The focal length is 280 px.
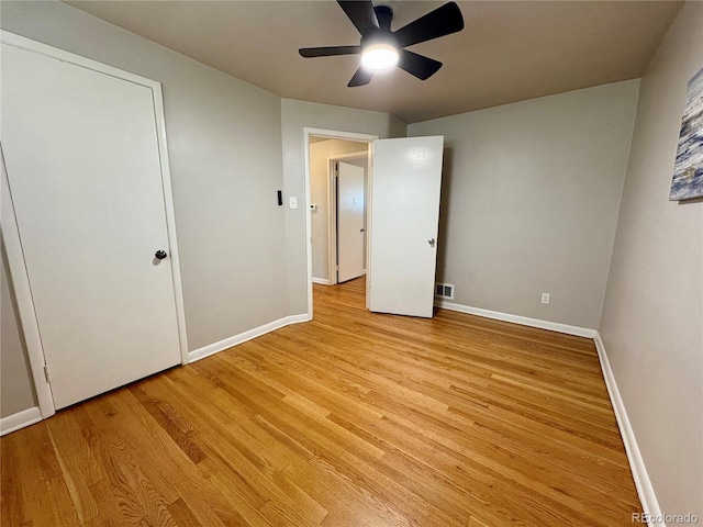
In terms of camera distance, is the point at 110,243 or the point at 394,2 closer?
the point at 394,2

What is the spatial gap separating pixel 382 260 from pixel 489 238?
1.19 metres

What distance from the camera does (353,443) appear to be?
57.1 inches

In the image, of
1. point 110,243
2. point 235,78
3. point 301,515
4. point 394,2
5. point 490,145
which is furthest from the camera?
point 490,145

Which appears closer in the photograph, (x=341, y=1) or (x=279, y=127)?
(x=341, y=1)

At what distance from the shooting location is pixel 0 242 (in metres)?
1.39

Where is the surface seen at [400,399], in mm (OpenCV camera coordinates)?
(315, 874, 1788)

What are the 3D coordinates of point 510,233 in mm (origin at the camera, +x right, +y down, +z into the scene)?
(1670, -318, 2920)

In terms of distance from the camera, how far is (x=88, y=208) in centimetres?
162

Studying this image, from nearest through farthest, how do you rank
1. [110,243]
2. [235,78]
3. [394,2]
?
1. [394,2]
2. [110,243]
3. [235,78]

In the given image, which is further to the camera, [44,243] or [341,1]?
[44,243]

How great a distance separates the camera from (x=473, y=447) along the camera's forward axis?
4.65ft

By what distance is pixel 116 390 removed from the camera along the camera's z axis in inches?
73.4

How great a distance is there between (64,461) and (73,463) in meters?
0.06

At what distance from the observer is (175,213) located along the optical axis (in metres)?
2.00

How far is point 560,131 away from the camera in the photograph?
2561 millimetres

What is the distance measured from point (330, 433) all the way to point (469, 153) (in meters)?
3.00

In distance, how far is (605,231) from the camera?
247 cm

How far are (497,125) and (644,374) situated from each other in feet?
8.13

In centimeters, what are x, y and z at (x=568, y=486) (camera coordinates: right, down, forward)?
(95, 98, 121)

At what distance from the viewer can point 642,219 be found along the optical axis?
174 centimetres

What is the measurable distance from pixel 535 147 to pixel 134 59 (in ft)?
10.8

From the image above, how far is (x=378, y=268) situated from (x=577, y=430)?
2.11 meters
